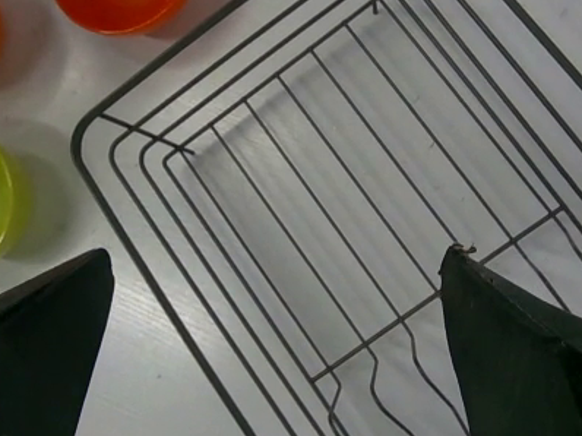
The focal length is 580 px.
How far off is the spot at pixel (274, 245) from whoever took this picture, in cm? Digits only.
42.7
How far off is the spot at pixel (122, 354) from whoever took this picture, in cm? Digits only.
45.0
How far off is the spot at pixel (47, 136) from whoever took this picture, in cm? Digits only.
46.5
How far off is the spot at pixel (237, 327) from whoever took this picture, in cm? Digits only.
43.3
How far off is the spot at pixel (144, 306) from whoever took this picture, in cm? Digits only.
44.7
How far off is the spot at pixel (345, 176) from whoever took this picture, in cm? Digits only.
41.8
